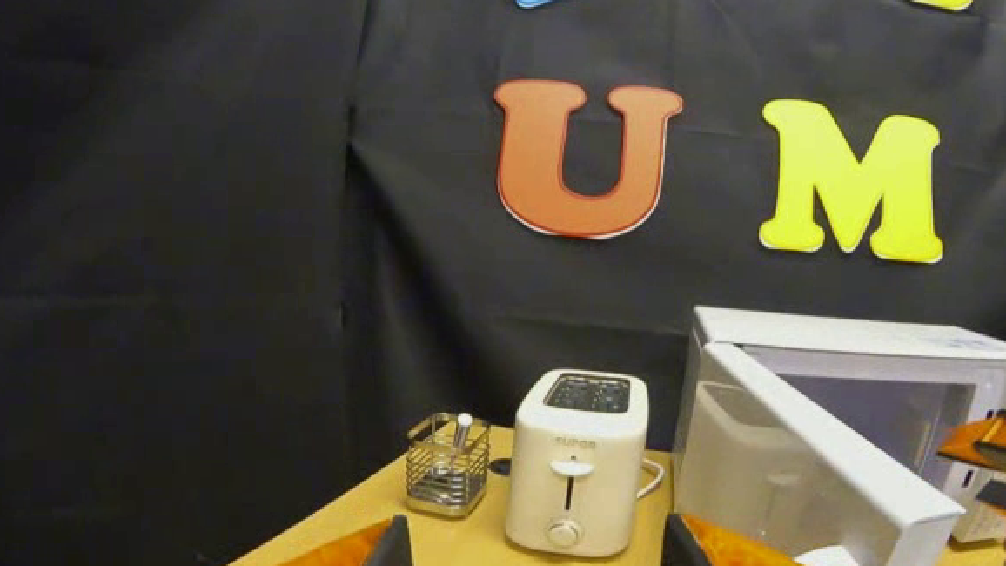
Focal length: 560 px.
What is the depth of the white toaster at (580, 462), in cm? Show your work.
Physical size: about 11.4 cm
Endpoints: (512, 454), (640, 470)
Size in the image = sqrt((640 - 512)^2 + (470 - 454)^2) = 129 px
Depth = focal length * physical size / size in the image = 560 * 11.4 / 129 = 49.5 cm
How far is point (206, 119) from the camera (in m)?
0.63
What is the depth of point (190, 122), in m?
0.61
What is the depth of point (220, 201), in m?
0.67
